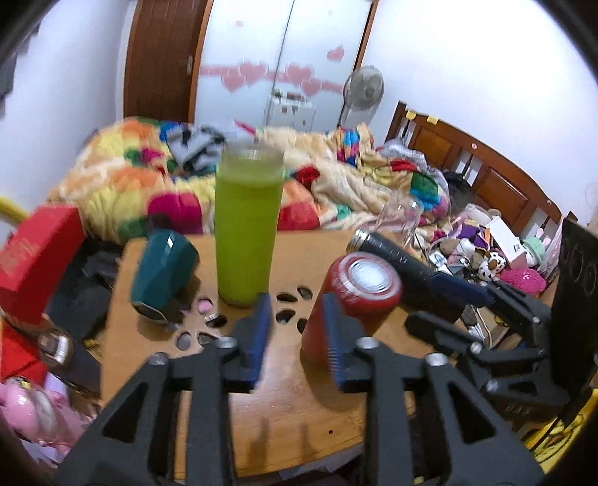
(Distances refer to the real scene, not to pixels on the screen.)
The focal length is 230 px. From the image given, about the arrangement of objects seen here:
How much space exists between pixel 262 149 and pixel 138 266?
0.182m

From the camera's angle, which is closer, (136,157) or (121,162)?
(121,162)

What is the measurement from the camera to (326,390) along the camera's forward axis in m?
0.205

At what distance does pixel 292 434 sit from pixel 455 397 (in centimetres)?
18.1

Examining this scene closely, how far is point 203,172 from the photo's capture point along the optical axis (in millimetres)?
651

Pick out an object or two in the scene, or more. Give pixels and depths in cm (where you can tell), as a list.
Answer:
- red box (33, 258)
- tall green cup (245, 227): 19.8 cm
- teal cup (165, 268): 21.1 cm

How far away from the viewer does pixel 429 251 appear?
0.800 meters

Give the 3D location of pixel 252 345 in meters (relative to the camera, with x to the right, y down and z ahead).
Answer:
(-0.019, 0.041, 0.083)

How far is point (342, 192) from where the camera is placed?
0.709 m

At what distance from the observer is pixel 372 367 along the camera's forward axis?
6.8cm

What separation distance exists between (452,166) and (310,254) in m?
1.324

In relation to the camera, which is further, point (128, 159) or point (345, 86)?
point (345, 86)

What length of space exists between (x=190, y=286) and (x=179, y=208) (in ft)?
0.882

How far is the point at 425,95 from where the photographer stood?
1.245 meters

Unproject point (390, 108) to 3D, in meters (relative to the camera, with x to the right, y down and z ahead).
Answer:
(0.767, -1.132, 1.607)

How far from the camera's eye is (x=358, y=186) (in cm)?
74.7

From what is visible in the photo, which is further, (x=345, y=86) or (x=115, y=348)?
(x=345, y=86)

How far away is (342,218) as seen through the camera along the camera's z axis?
69.1cm
